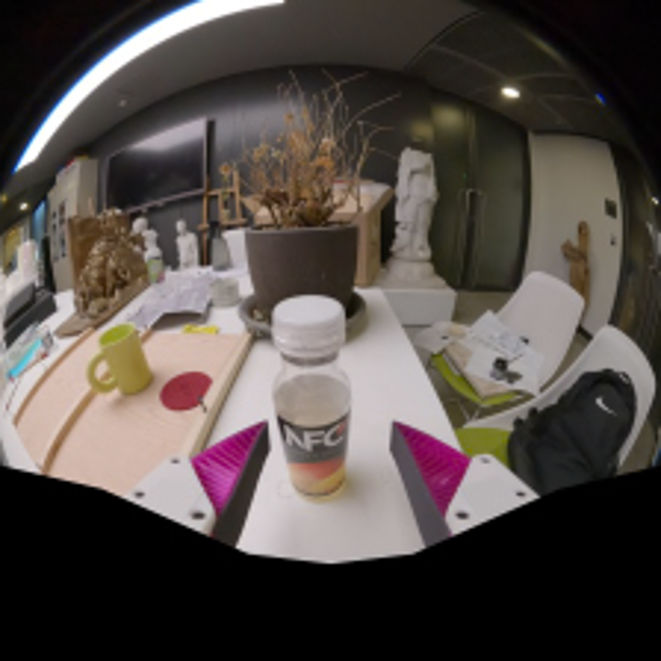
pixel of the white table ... <370, 370>
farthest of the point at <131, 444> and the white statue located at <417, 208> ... the white statue located at <417, 208>
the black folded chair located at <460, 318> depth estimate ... no black folded chair in view
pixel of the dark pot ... <302, 267>
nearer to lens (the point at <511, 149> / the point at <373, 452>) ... the point at <373, 452>
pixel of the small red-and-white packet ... can't see any small red-and-white packet
